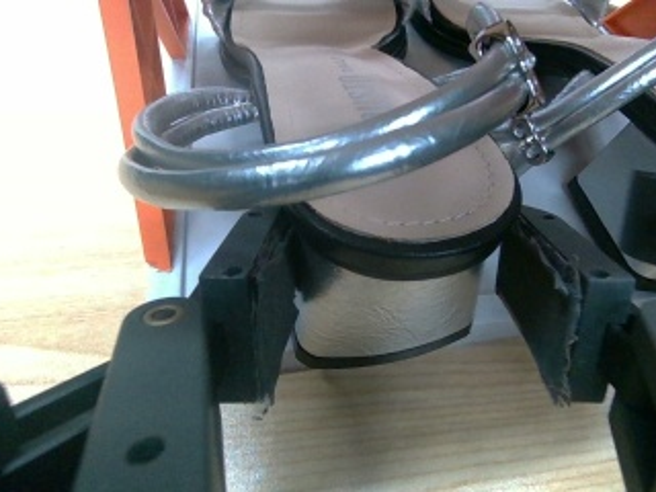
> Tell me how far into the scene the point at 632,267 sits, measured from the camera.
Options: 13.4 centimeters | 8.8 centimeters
13.4 centimeters
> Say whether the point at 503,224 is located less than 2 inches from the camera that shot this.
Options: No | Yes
No
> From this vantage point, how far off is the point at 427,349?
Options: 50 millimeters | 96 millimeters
96 millimeters
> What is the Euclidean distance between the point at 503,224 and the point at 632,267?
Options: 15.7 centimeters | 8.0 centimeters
8.0 centimeters
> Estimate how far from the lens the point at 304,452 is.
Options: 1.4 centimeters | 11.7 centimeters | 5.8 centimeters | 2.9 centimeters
11.7 centimeters
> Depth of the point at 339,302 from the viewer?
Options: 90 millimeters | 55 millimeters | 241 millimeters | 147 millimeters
90 millimeters
